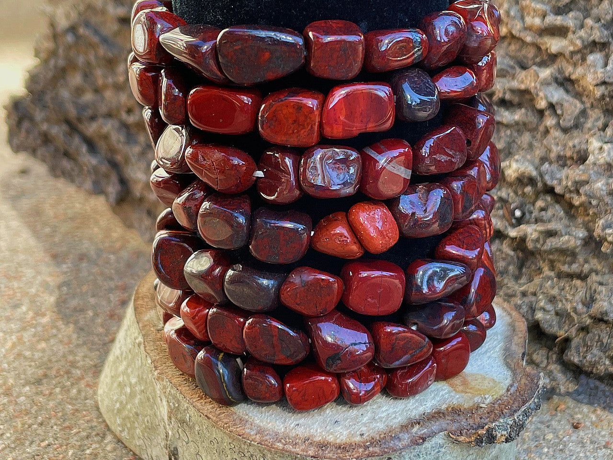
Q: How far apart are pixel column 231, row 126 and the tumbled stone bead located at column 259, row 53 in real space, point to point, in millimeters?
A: 16 mm
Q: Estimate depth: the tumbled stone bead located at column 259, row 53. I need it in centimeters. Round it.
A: 17 cm
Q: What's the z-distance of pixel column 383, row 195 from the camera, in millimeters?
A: 181 mm
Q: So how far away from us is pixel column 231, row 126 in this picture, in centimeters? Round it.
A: 18 cm
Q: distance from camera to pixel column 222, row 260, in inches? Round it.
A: 8 in
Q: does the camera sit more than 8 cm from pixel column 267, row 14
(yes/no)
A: Yes
